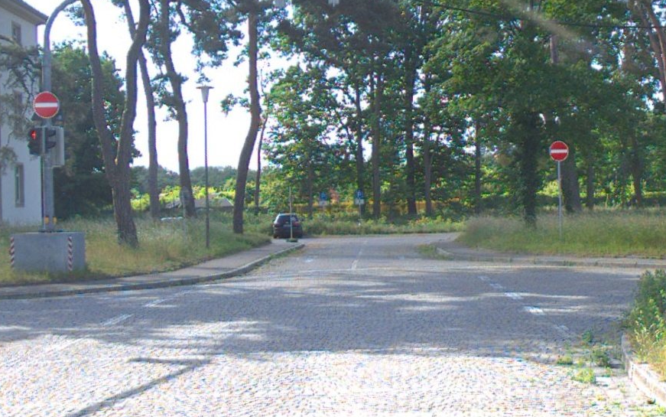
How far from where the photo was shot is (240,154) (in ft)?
195

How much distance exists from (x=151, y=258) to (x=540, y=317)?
62.8 ft

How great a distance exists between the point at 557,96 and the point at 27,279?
61.3 feet

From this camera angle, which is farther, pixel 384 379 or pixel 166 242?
pixel 166 242

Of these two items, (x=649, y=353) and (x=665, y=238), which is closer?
(x=649, y=353)

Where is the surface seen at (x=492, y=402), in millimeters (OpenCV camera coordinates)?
(1266, 1461, 9729)

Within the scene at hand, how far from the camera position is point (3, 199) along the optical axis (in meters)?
62.8

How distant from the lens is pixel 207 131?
42005mm

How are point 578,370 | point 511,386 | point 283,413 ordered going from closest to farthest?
point 283,413
point 511,386
point 578,370

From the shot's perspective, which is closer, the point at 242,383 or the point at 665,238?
the point at 242,383

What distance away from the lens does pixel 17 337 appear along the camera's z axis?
16573 mm

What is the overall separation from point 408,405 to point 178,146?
5651 centimetres

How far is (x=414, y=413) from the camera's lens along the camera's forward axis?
9.26 m

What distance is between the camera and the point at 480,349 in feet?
43.5

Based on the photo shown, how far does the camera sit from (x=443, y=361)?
12.3m

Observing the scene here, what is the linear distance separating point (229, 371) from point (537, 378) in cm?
302

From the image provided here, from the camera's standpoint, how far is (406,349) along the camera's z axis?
13.3 m

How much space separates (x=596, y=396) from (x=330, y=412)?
7.78 feet

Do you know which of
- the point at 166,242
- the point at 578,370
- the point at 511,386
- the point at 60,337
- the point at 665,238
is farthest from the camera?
the point at 166,242

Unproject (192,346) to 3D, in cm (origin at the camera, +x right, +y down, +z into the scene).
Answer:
(-162, 153, 1444)

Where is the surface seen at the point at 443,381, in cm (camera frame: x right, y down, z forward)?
(98, 146, 1089)

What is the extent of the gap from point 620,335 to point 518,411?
18.1ft

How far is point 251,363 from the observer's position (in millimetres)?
12656
